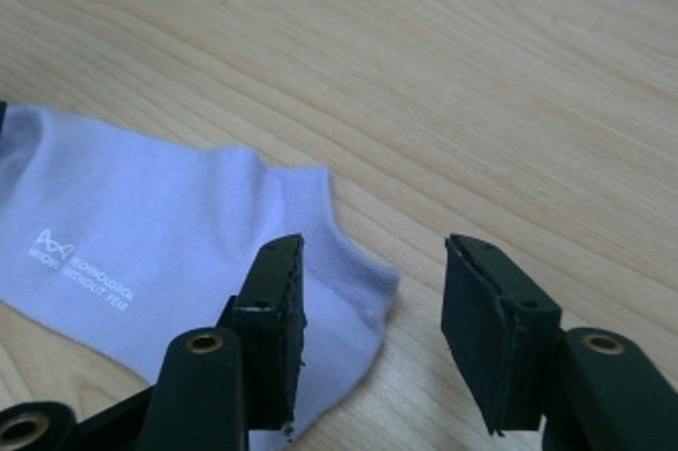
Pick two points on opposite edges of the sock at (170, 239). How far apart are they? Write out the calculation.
True size ≈ 8.3 cm
Opposite edges: (124, 365), (203, 151)
Size in pixels = √((203 − 124)² + (365 − 151)²) = 228 px
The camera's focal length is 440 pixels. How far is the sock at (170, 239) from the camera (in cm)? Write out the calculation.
Distance = focal length × true size / size in pixels = 440 × 8.3 / 228 = 16.0 cm
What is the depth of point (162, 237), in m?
0.155
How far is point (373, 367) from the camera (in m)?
0.129
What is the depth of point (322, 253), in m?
0.137
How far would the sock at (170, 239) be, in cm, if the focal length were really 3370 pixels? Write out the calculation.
Distance = focal length × true size / size in pixels = 3370 × 8.3 / 228 = 122.7 cm
